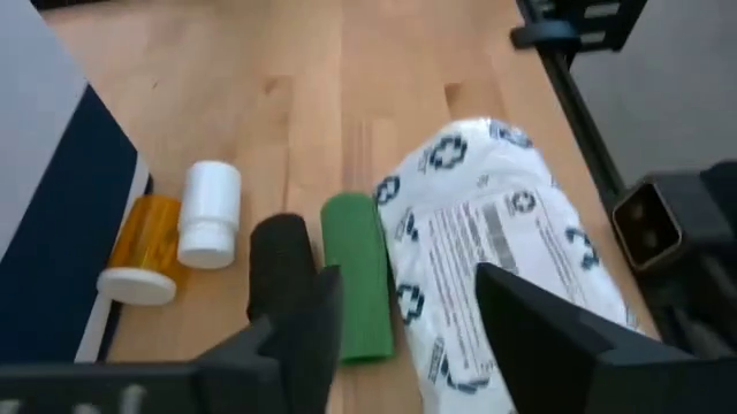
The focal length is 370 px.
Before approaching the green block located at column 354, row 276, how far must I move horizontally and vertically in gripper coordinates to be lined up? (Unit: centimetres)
left by 2.1 centimetres and down by 5.7 centimetres
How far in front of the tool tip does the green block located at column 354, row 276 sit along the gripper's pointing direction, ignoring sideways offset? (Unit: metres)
around 0.099 metres
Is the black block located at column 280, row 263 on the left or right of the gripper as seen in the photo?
left
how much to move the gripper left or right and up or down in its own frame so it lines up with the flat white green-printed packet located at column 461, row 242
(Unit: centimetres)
right by 4.0 centimetres and down by 3.3 centimetres
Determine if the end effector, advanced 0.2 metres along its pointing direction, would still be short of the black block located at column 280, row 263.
no
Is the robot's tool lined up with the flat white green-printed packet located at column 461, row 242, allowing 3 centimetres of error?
no
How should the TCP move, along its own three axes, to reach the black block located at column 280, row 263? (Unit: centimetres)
left by 6.7 centimetres, down by 5.5 centimetres and forward by 11.0 centimetres
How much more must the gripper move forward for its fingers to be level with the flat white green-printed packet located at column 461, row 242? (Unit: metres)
around 0.096 metres
